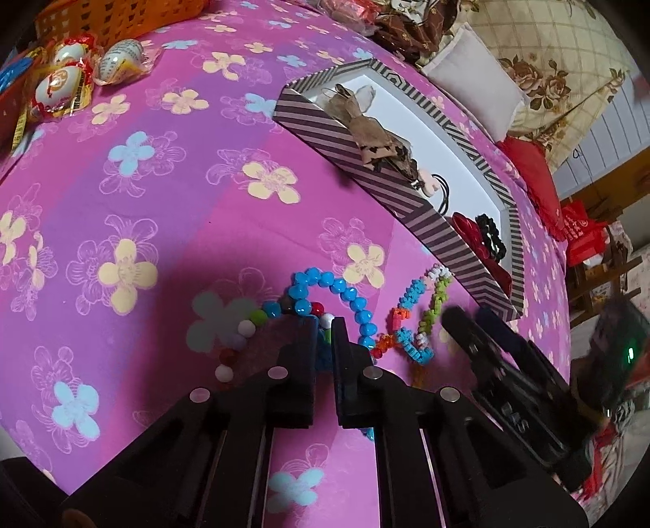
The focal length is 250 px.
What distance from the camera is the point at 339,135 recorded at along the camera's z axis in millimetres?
172

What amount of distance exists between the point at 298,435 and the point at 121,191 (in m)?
0.19

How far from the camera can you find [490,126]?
0.64m

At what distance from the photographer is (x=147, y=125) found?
13.6 cm

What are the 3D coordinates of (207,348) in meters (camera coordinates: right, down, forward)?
(-0.060, 0.044, 0.118)

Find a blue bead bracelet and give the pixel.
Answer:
(345, 291)

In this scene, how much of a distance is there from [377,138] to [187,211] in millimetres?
131

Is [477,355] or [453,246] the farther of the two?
[453,246]

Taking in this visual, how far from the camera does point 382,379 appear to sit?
0.07m

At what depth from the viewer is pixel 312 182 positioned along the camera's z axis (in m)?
0.18

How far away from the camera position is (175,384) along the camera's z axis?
10.4cm

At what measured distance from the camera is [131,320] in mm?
103

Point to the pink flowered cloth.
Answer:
(163,228)

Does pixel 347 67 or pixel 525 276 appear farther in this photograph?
pixel 525 276

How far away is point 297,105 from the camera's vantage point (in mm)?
166

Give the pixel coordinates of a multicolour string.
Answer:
[248, 325]

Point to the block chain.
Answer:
(414, 293)

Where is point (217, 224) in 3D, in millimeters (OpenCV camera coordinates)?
(-63, -25, 142)

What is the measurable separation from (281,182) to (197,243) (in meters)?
0.07

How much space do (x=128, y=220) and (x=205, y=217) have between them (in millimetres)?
51

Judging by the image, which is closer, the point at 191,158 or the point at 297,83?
the point at 191,158
